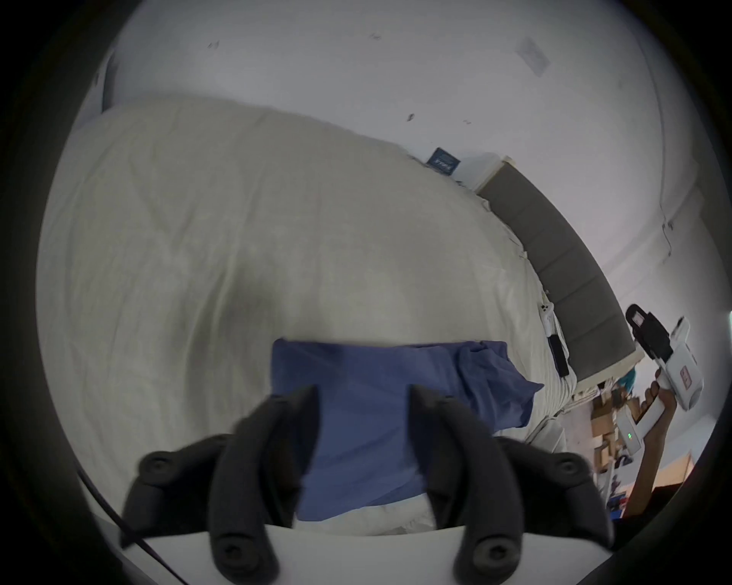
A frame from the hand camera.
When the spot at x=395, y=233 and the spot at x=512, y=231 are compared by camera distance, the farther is the spot at x=512, y=231.
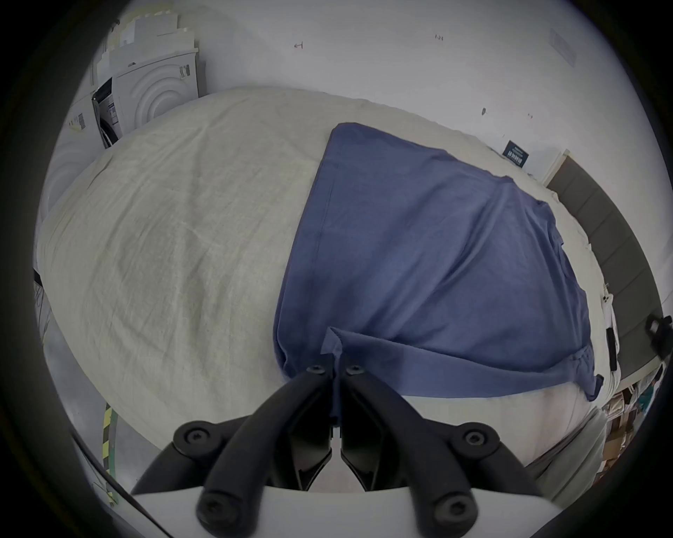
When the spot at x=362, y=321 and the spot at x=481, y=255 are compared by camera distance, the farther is the spot at x=481, y=255.
